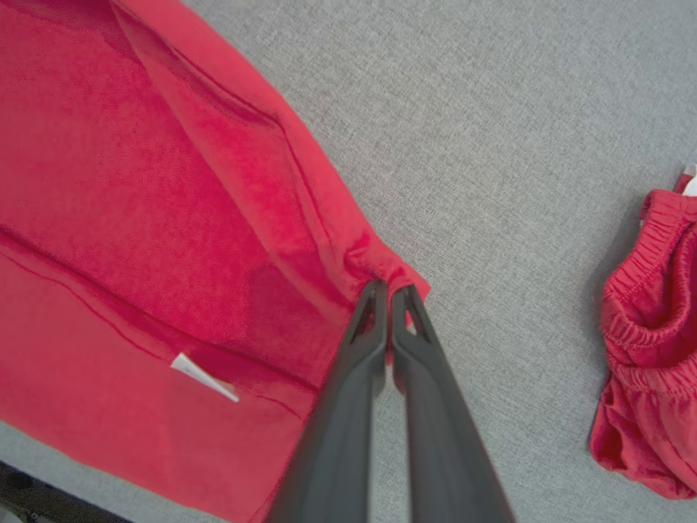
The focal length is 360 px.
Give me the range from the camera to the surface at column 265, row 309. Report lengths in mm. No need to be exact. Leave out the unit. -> 162
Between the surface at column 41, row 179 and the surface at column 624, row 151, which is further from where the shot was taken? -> surface at column 624, row 151
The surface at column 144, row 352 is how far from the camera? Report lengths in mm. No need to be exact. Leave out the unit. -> 151
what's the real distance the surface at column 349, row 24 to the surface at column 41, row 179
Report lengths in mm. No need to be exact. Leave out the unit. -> 146
